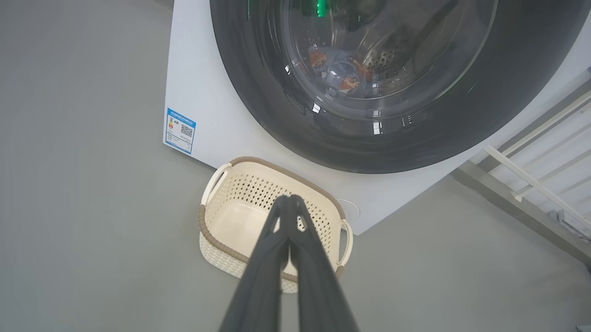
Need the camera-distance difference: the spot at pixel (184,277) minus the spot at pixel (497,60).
Subtracting the depth of the spot at pixel (497,60) from that of the spot at pixel (184,277) gives 10.0 cm.
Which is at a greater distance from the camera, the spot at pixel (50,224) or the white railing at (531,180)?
Between the white railing at (531,180) and the spot at pixel (50,224), the one that lies farther from the camera is the white railing at (531,180).
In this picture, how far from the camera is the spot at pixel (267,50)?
The distance from the camera to the spot at pixel (267,50) is 33.7 cm.
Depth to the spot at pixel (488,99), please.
The camera is separated from the spot at pixel (488,99) by 29.9 cm.
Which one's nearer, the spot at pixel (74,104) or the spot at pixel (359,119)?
In the comparison between the spot at pixel (74,104) and the spot at pixel (359,119), the closer to the camera is the spot at pixel (359,119).
